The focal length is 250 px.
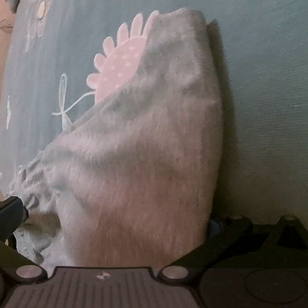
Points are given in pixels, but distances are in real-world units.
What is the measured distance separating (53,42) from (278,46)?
1.217 feet

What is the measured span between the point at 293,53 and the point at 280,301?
3.79 inches

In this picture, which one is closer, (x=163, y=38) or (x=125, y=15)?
(x=163, y=38)

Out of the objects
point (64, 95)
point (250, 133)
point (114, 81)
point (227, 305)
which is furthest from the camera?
point (64, 95)

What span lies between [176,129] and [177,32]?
49mm

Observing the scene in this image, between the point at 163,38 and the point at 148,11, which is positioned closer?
the point at 163,38

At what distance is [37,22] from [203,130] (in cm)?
57.3

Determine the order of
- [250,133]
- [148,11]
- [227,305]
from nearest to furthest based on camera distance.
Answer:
[227,305] → [250,133] → [148,11]

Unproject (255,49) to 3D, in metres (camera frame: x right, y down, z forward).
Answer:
(0.052, -0.049, 0.106)

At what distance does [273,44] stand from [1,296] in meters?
0.137

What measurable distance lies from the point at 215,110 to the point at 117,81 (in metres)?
0.119

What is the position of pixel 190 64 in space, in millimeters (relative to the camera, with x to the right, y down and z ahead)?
(18, -41, 109)

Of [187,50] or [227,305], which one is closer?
[227,305]

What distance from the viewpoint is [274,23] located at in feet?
0.319

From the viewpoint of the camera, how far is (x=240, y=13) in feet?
0.364

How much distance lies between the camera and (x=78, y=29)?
0.912 feet

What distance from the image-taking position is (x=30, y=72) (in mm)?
488

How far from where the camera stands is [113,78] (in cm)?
20.9

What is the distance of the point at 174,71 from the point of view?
0.115m

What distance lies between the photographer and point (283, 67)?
96 mm

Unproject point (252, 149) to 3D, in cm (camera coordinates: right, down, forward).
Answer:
(4.7, -0.2, 11.1)

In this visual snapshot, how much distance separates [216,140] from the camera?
0.359 ft

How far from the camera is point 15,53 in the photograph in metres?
0.763
